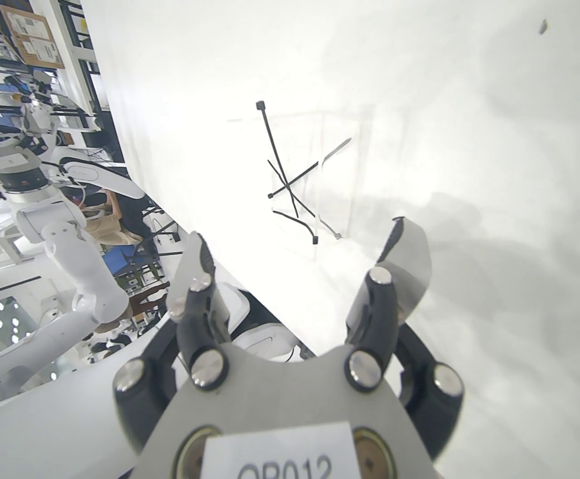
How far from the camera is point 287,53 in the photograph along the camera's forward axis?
151 millimetres

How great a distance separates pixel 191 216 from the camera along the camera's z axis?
1.248 feet

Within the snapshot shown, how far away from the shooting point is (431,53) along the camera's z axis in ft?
0.321

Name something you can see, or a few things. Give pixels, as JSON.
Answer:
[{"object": "crossed zip ties", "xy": [286, 185]}]

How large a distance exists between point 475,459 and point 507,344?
107 millimetres

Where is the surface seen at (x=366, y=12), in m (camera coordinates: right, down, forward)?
(0.040, -0.119, 0.111)

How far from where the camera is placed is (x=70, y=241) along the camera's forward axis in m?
0.484

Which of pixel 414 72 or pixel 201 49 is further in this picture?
pixel 201 49

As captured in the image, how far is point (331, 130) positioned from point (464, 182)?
8.7 cm

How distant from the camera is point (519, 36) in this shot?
0.079m

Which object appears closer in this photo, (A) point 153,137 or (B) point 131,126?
(A) point 153,137

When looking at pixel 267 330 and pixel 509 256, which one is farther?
pixel 267 330

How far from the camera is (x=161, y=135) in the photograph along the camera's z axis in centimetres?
36.1

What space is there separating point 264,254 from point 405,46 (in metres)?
0.213

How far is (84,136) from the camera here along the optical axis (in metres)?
2.249

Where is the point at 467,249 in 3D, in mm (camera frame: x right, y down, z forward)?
(96, 11, 112)

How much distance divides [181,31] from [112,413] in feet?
1.961

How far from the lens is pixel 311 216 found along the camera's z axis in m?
0.181
